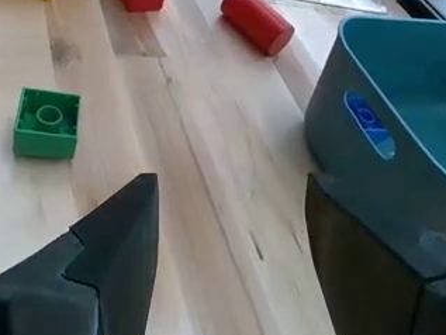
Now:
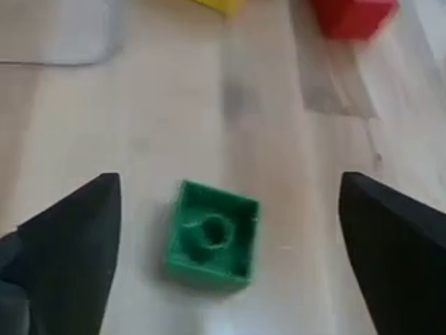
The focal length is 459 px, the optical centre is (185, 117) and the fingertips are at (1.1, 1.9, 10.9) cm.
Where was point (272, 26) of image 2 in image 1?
[86, 6]
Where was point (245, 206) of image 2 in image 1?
[70, 99]
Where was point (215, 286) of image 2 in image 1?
[56, 154]
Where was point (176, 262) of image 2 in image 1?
[24, 132]
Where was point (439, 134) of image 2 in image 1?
[211, 63]
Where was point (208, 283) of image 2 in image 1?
[49, 149]
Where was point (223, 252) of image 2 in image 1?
[56, 125]
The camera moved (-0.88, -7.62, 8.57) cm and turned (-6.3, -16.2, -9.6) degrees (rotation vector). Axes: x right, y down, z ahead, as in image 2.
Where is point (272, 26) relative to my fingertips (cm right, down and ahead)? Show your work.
Same point in image 1: (86, 6)
Lens distortion: small
Without the rotation = (86, 6) rotated by (6.3, 16.2, 9.6) degrees = (240, -52)
Parallax in y = -52 − 26 = -78 px
Pixels from centre = -52 − 117 = -169 px
Depth = (focal length × move down − pixels from centre × move ahead) ÷ parallax = (459 × (-7.62) − (-169) × 8.57) ÷ (-78) = (-3497.58 − (-1448.33)) ÷ (-78) = -2049.25 ÷ (-78) = 26.3 cm
Right of the camera = (x − centre x) × depth ÷ focal length = (272 − 185) × 26.3 ÷ 459 = 5.0 cm
Down from the camera = (y − centre y) × depth ÷ focal length = (26 − 117) × 26.3 ÷ 459 = -5.2 cm
Offset = (right, down, depth) − fingertips = (5.0, -5.2, 26.3) − (1.1, 1.9, 10.9) = (3.9, -7.1, 15.4) cm
Between the fingers? no
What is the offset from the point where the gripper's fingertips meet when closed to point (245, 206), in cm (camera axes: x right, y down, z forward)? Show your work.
Same point in image 1: (70, 99)
Lens distortion: small
Without the rotation = (70, 99) rotated by (6.3, 16.2, 9.6) degrees = (210, 41)
Parallax in y = 41 − 206 = -165 px
Pixels from centre = 41 − 117 = -76 px
Depth = (focal length × move down − pixels from centre × move ahead) ÷ parallax = (459 × (-7.62) − (-76) × 8.57) ÷ (-165) = (-3497.58 − (-651.32)) ÷ (-165) = -2846.26 ÷ (-165) = 17.3 cm
Right of the camera = (x − centre x) × depth ÷ focal length = (245 − 185) × 17.3 ÷ 459 = 2.3 cm
Down from the camera = (y − centre y) × depth ÷ focal length = (206 − 117) × 17.3 ÷ 459 = 3.4 cm
Offset = (right, down, depth) − fingertips = (2.3, 3.4, 17.3) − (1.1, 1.9, 10.9) = (1.2, 1.5, 6.4) cm
Between the fingers? no
